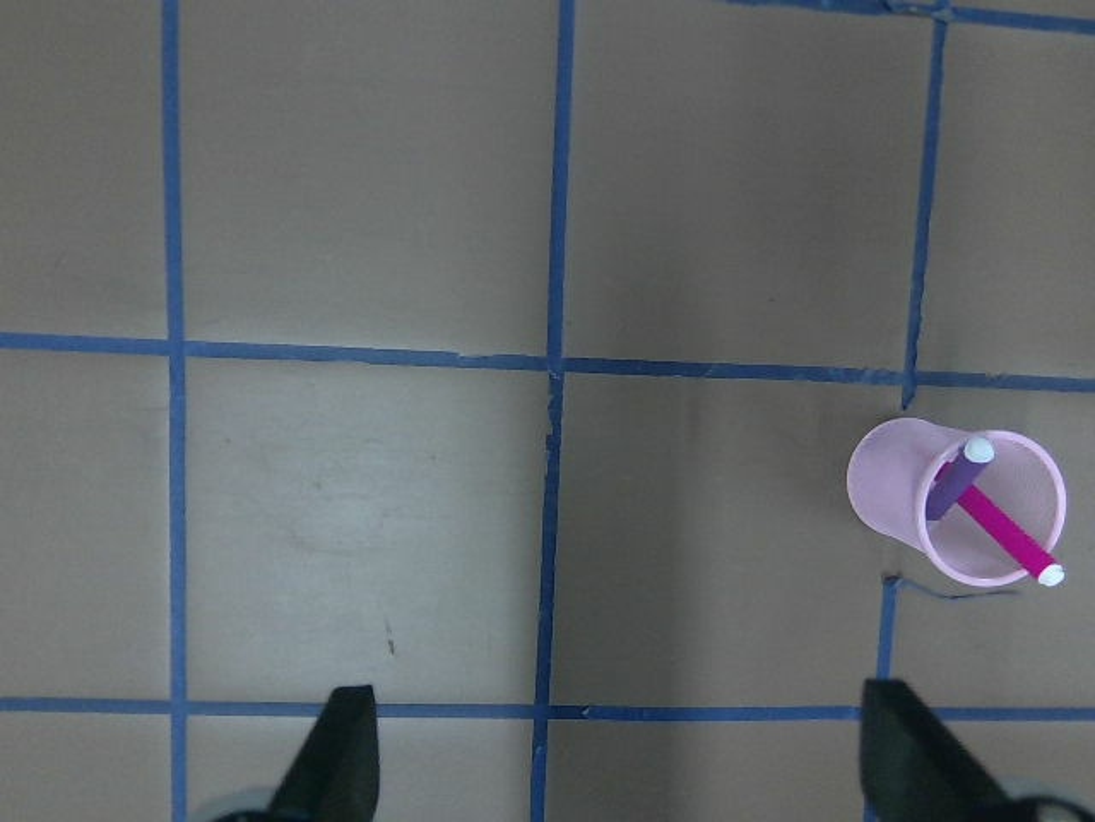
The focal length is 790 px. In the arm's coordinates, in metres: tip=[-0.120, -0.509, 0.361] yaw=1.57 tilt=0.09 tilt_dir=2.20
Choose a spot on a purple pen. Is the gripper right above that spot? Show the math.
Purple pen: at (979, 452)
Going straight down, the gripper lands at: (537, 466)
Gap right in the image ≈ 0.236 m
Gap up in the image ≈ 0.014 m
Image right, in the arm's axes = (cos(yaw), sin(yaw)) = (cos(1.57), sin(1.57)) = (0.001, 1.000)
Image up, in the arm's axes = (-sin(yaw), cos(yaw)) = (-1.000, 0.001)
Move = gap right × image right + gap up × image up = 0.236 × (0.001, 1.000) + 0.014 × (-1.000, 0.001) = (-0.014, 0.236) m
Target = tip + move = (-0.120, -0.509) + (-0.014, 0.236) = (-0.134, -0.273) m
Length of the move = √((-0.014)² + 0.236²) = 0.236 m
Lined up (within 0.02 m)? 0.236 ≥ 0.02, so no
